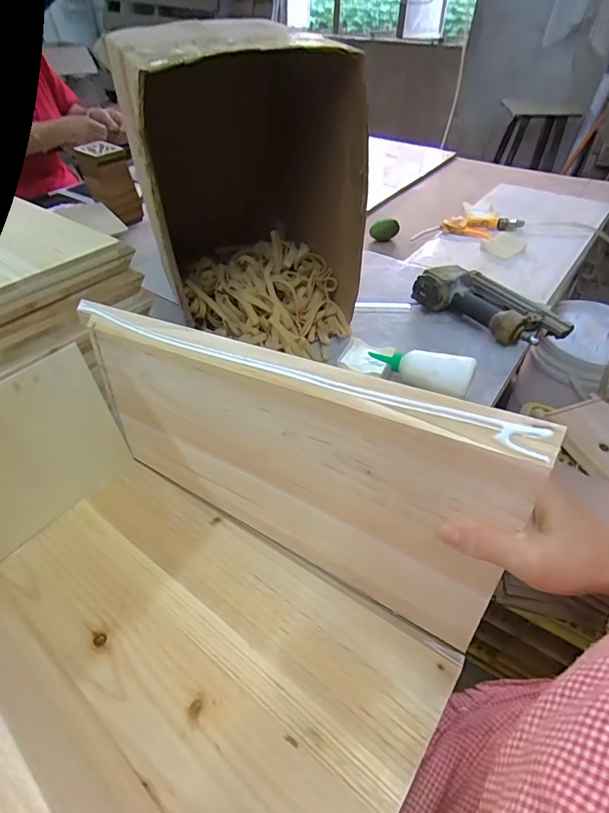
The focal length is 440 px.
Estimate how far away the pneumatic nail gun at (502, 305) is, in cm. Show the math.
Endpoints: (420, 273), (563, 339)
Physical size ≈ 27.8 cm
Apparent size = √((563 − 420)² + (339 − 273)²) = 157 px
Distance = focal length × physical size ÷ apparent size = 440 × 27.8 ÷ 157 = 77.9 cm
